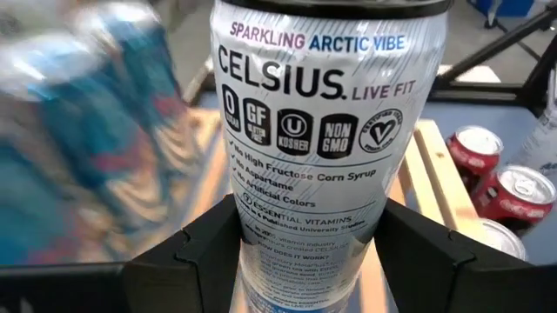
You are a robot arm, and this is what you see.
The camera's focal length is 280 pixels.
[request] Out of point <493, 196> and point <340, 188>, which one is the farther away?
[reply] point <493, 196>
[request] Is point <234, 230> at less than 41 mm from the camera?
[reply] no
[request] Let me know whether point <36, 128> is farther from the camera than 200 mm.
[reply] no
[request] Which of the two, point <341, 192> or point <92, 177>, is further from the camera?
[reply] point <92, 177>
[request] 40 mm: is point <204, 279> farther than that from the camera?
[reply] yes
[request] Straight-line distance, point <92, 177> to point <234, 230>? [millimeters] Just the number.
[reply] 132
